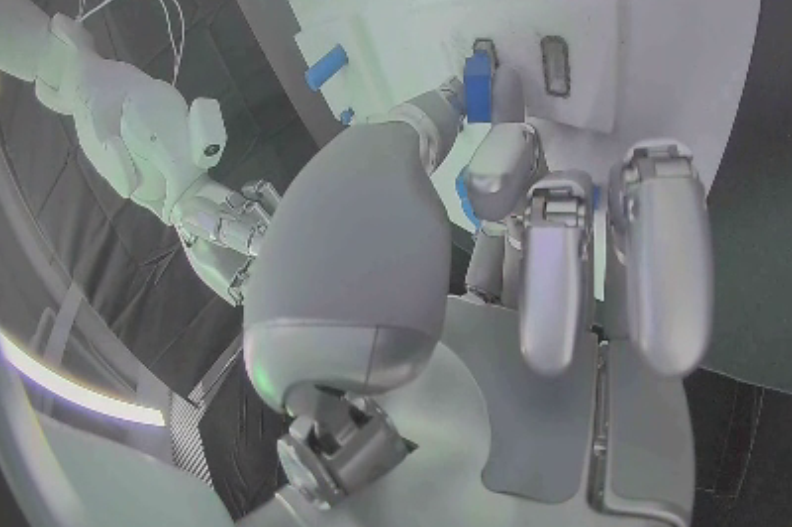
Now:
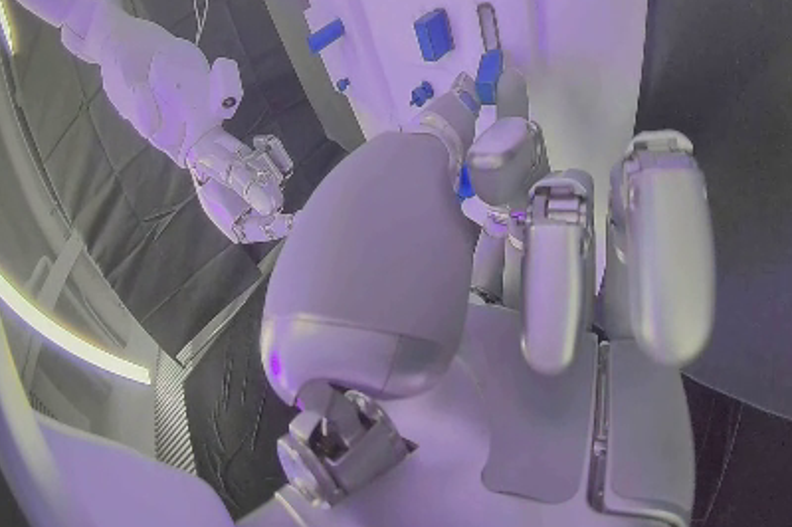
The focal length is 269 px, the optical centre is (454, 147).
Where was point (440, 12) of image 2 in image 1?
[484, 43]
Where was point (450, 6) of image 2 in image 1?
[499, 37]
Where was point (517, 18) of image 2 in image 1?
[598, 57]
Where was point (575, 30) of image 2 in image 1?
[665, 72]
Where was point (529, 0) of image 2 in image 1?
[616, 37]
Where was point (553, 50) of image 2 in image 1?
[634, 92]
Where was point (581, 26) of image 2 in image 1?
[673, 68]
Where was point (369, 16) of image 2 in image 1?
[378, 42]
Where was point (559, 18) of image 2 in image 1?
[648, 58]
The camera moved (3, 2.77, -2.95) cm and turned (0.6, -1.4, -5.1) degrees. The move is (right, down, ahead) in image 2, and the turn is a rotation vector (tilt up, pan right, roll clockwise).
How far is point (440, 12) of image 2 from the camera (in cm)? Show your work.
Same point in image 1: (484, 43)
Lens distortion: too large to triangulate
Depth ≈ 14.8 cm
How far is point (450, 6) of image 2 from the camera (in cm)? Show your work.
Same point in image 1: (499, 37)
Lens distortion: too large to triangulate
Depth ≈ 14.8 cm
